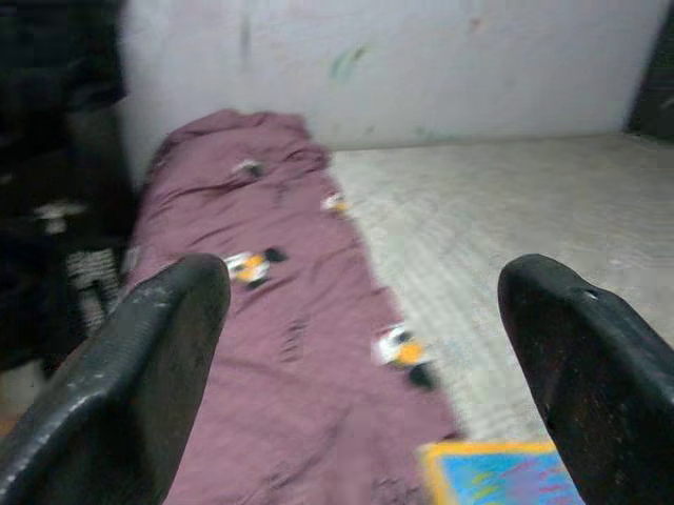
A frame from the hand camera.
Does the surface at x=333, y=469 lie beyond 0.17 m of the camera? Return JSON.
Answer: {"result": true}
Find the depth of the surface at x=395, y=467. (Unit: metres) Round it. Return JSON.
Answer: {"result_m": 0.41}
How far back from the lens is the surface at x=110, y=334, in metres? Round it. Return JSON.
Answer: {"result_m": 0.06}
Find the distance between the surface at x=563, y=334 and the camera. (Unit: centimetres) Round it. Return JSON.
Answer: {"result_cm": 8}
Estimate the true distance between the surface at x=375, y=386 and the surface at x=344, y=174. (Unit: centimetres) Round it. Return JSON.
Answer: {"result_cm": 70}
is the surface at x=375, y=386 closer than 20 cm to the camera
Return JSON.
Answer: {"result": false}
